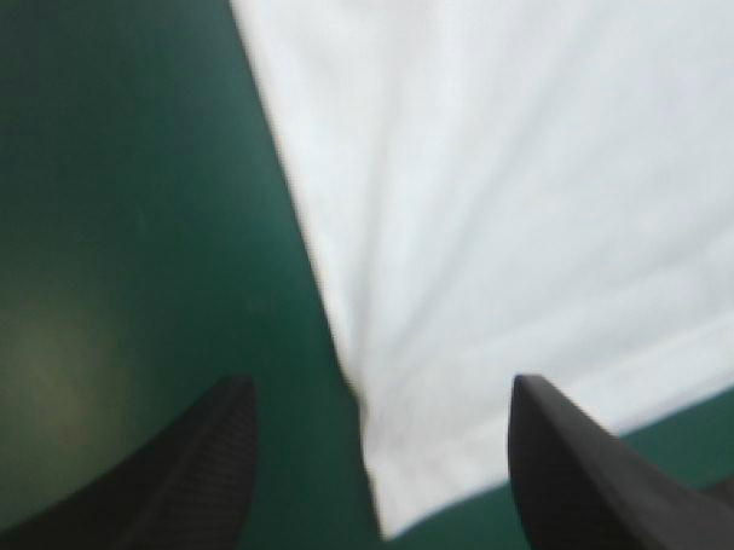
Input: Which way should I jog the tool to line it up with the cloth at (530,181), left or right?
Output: Right
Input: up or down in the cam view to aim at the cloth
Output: Up
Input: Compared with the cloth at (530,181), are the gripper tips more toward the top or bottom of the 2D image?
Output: Bottom
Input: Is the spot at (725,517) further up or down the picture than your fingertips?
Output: Down
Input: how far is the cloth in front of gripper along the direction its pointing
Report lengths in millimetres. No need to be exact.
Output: Roughly 122 mm
